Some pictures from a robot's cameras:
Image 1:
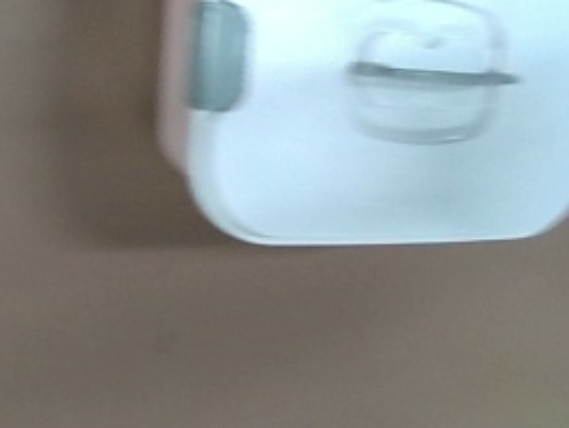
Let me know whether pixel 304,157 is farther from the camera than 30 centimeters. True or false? True
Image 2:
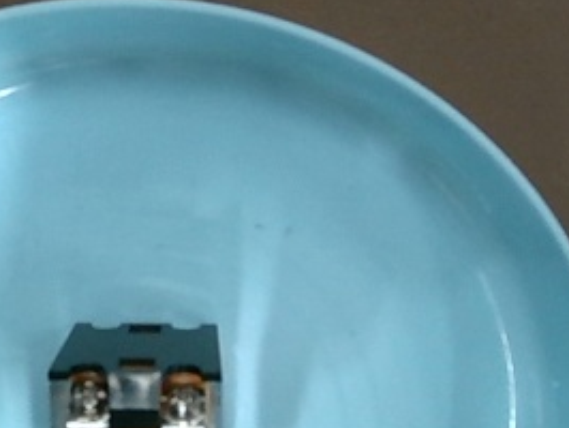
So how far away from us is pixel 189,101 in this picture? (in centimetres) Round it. 15
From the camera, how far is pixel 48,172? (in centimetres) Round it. 15
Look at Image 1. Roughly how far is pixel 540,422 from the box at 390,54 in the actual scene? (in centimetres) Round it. 53
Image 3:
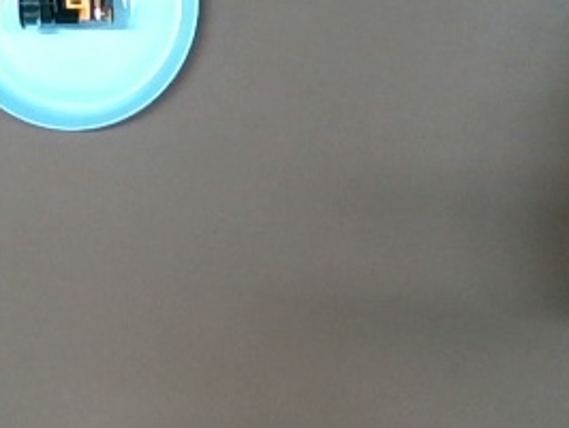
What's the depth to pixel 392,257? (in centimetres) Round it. 65
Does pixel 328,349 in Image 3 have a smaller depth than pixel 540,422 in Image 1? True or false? True
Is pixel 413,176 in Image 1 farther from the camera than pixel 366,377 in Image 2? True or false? True
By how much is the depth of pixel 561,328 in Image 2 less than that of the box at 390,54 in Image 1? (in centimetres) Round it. 39
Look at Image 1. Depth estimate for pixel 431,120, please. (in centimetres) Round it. 58
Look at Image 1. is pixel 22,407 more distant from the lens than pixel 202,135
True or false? True
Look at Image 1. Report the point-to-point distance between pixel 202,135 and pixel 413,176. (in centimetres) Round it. 16
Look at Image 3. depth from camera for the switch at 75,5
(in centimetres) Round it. 56
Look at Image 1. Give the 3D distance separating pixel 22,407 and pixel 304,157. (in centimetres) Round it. 31
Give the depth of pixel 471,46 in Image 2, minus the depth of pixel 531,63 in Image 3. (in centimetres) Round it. -47
